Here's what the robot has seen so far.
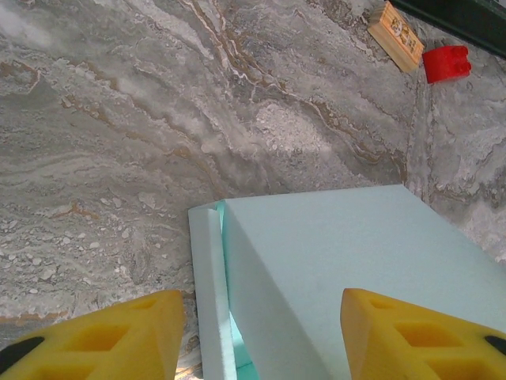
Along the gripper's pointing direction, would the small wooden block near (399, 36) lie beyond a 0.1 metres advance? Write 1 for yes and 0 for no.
1
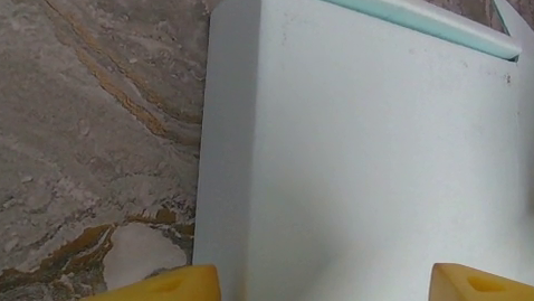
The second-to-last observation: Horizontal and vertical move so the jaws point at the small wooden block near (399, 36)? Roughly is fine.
right by 0.13 metres, up by 0.08 metres
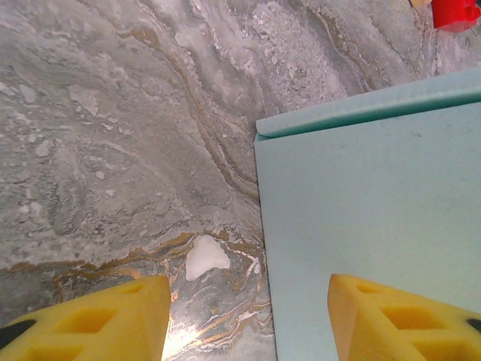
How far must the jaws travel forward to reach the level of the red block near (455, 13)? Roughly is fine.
0.23 metres
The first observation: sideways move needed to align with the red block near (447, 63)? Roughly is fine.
right by 0.19 metres
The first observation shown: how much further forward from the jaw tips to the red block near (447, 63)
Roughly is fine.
0.27 metres
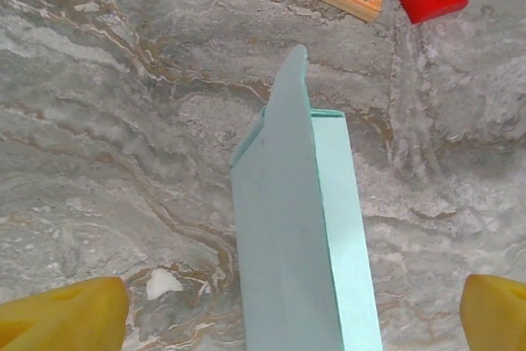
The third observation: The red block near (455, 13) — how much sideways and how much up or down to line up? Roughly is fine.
right by 0.18 metres, up by 0.09 metres
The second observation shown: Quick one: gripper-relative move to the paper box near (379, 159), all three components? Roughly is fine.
right by 0.01 metres, up by 0.01 metres, forward by 0.03 metres
